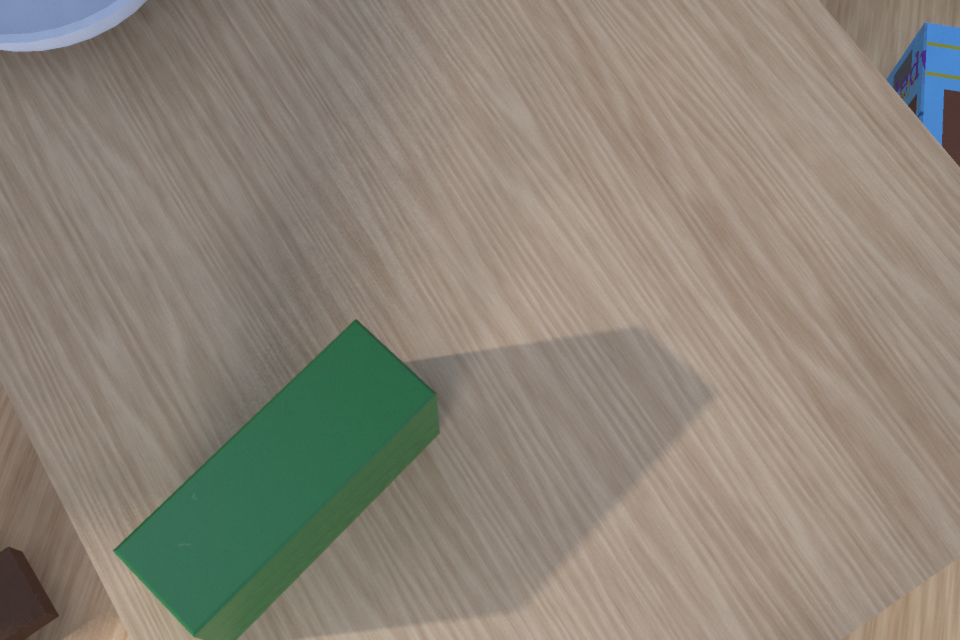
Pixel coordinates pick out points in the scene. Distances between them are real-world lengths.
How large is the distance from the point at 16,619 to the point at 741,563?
0.35 meters

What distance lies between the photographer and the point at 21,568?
51.3 cm

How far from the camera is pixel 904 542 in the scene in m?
0.31

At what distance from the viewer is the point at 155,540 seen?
262 millimetres

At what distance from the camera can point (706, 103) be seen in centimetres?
35.1

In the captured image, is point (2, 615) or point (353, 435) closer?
point (353, 435)

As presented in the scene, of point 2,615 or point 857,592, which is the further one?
point 2,615

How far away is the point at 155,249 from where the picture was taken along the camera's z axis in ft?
1.09

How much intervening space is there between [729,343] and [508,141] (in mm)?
91

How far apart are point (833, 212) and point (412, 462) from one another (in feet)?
0.48

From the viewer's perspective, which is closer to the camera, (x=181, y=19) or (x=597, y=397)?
(x=597, y=397)

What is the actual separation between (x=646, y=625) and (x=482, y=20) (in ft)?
0.63

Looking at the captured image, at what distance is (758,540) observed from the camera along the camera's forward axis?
0.31 meters

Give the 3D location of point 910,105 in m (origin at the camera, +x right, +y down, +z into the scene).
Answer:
(0.158, -0.079, 0.413)

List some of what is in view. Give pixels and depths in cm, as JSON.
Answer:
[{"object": "block", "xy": [283, 487], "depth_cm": 26.6}]

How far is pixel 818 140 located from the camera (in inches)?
13.67

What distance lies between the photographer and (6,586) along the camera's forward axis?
20.04 inches

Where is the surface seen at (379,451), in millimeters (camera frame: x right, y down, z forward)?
(-24, 32, 271)
